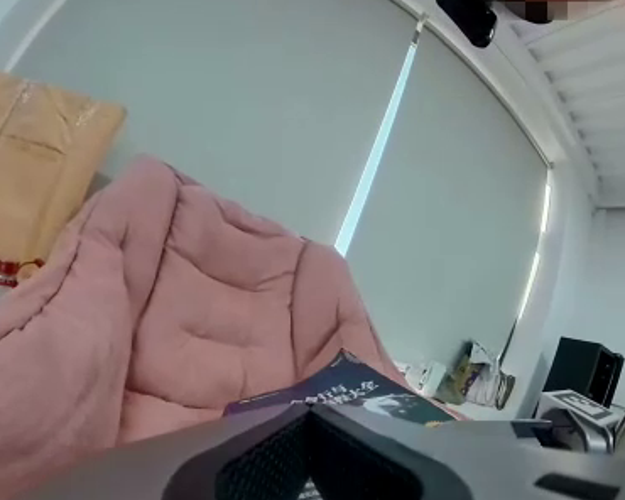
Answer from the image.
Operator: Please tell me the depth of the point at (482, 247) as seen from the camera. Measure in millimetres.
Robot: 1451
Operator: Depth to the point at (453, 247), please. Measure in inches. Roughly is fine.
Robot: 53
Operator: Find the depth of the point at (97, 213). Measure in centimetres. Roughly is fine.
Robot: 32
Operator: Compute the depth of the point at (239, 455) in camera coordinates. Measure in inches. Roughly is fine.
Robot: 2
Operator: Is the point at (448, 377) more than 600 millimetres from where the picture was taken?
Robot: yes
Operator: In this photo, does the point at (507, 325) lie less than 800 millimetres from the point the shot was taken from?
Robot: no
